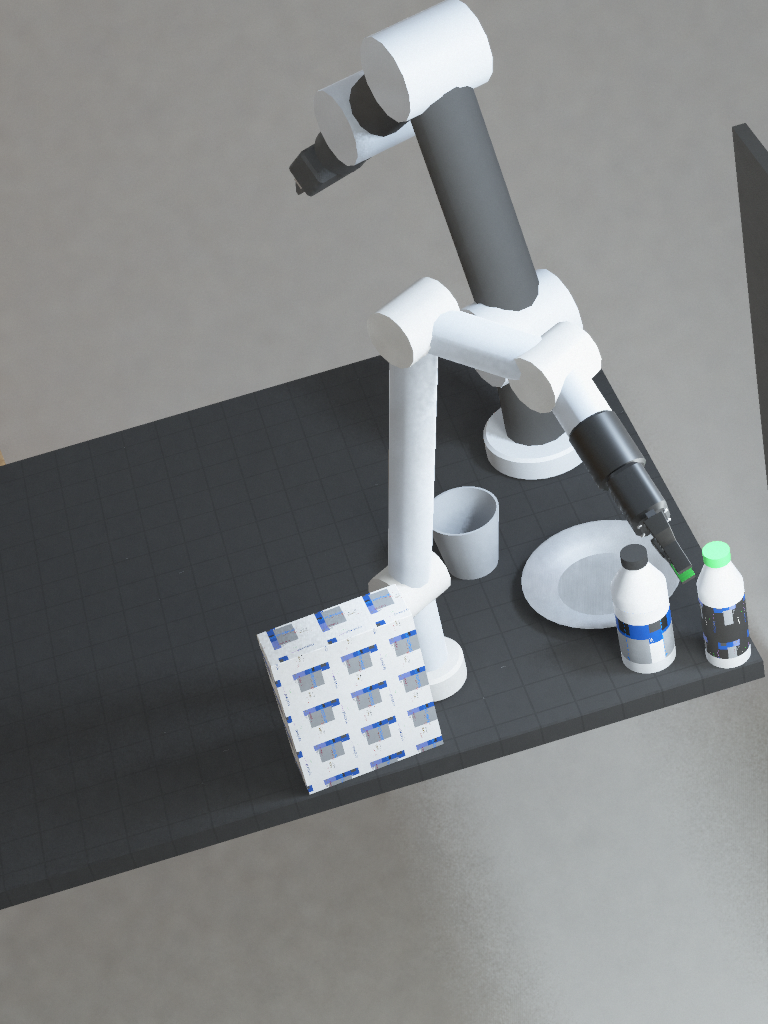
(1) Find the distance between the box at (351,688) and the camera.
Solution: ~2.39 metres
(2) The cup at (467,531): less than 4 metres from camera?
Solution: yep
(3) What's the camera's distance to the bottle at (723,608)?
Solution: ~2.43 metres
